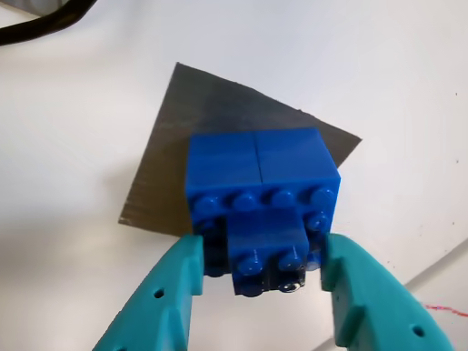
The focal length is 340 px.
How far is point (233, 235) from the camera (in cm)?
6.3
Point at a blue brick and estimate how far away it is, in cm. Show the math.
Position in the image: (268, 245)
Edge pixels: (228, 256), (308, 246)
Apparent size = √((308 − 228)² + (256 − 246)²) = 81 px
Real size ≈ 1.4 cm
Depth = focal length × real size / apparent size = 340 × 1.4 / 81 = 5.9 cm
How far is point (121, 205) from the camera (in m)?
0.09
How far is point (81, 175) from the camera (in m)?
0.09
